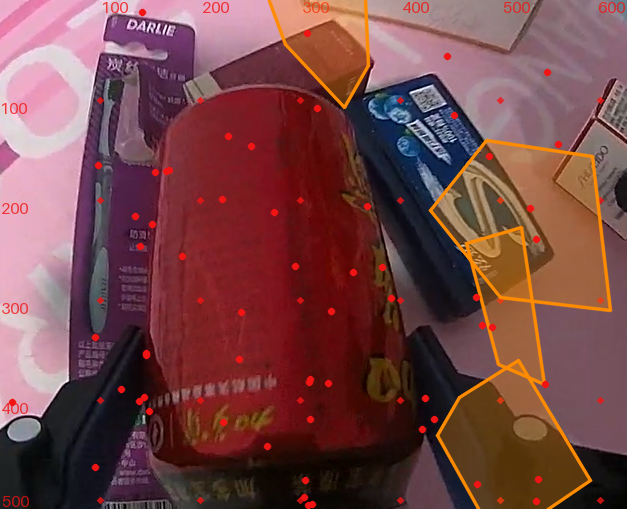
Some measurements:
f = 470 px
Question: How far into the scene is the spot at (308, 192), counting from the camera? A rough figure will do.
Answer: roughly 10 cm

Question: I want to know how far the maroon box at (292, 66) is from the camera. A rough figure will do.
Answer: roughly 16 cm

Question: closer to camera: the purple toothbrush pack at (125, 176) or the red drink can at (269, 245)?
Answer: the red drink can

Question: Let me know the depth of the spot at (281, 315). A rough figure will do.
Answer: roughly 9 cm

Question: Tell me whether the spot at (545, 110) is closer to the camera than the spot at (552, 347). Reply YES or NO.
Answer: NO

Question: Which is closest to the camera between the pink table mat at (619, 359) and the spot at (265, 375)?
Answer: the spot at (265, 375)

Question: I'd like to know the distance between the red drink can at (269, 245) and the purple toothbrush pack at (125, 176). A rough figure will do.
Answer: roughly 8 cm

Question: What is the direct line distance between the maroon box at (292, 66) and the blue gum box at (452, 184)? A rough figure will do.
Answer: roughly 7 cm

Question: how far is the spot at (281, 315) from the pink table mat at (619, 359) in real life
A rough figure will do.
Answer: roughly 16 cm

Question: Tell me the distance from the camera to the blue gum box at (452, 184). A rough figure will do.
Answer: roughly 16 cm

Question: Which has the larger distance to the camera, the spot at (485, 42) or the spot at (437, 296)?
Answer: the spot at (485, 42)

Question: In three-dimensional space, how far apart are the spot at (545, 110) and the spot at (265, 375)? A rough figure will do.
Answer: roughly 19 cm

